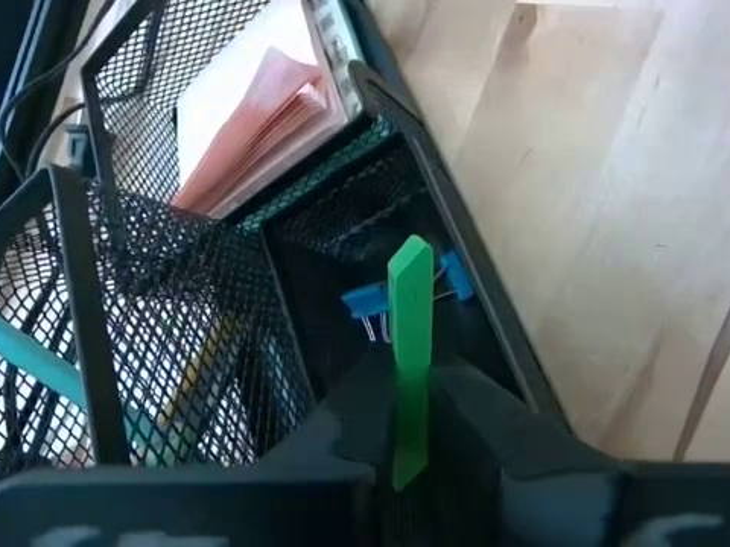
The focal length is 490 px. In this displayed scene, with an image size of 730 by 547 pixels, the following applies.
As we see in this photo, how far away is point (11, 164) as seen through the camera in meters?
0.293

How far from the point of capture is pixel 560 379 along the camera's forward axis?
0.137 metres

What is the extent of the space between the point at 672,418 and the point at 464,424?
0.277 ft

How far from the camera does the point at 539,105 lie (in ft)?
0.498

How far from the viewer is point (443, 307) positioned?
0.503 ft

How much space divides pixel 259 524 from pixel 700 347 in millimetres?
127

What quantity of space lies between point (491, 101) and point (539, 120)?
1.7 cm

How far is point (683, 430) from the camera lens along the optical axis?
12.2cm

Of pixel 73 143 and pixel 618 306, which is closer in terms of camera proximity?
pixel 618 306

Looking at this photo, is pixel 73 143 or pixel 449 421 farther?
pixel 73 143

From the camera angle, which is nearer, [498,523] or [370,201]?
[498,523]

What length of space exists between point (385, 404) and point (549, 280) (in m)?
0.087

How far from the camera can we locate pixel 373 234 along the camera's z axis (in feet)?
0.549

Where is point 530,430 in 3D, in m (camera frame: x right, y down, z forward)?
(0.022, 0.021, 0.066)

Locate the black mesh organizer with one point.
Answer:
[175,289]

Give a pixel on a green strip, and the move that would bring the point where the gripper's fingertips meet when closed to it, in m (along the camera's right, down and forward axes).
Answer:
(409, 359), offset (0.000, -0.003, -0.009)

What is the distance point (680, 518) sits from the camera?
35 millimetres

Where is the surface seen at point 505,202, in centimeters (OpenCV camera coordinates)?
(4.3, -2.2, 15.2)

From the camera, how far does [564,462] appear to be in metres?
0.057
